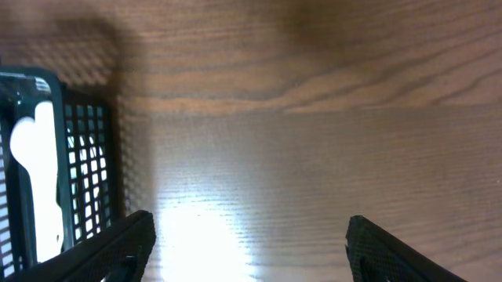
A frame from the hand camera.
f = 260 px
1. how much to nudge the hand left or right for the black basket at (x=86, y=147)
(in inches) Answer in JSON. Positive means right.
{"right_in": -5.4}
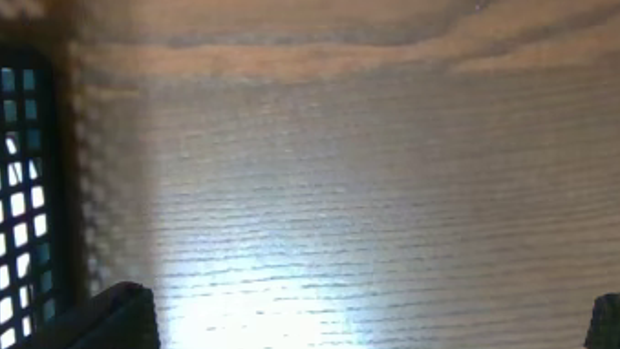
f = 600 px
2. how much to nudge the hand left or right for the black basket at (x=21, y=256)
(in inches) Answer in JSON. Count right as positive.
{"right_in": -5.3}
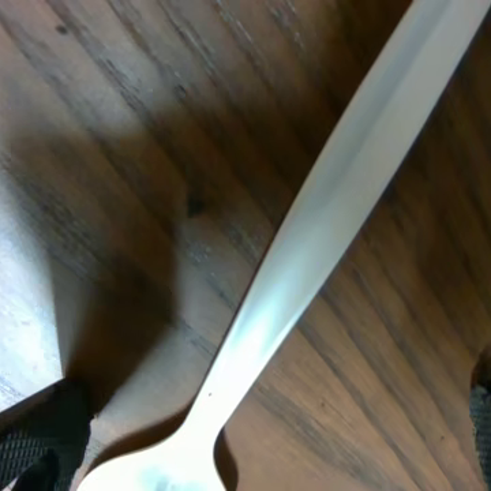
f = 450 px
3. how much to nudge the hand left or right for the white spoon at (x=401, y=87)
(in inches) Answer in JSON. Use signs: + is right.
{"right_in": 0.8}
